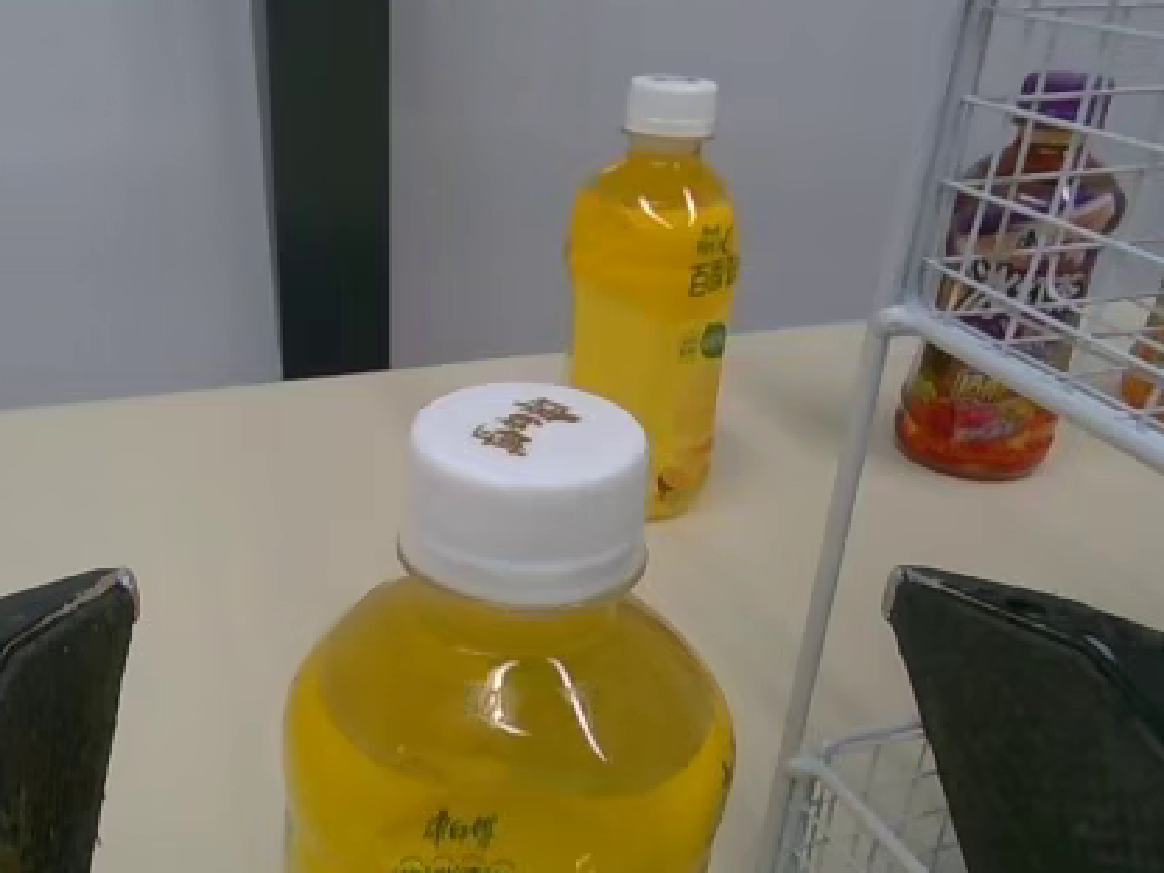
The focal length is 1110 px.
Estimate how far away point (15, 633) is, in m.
0.08
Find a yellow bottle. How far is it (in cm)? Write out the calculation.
Position in the image: (505, 863)
Endpoints: (286, 775), (731, 775)
Span in pixels = 731 - 286 = 445 px
Physical span ≈ 5.8 cm
Depth = focal length · physical span / span in pixels = 1110 · 5.8 / 445 = 14.5 cm
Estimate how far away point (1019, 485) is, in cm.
45.5
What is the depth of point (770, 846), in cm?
24.6
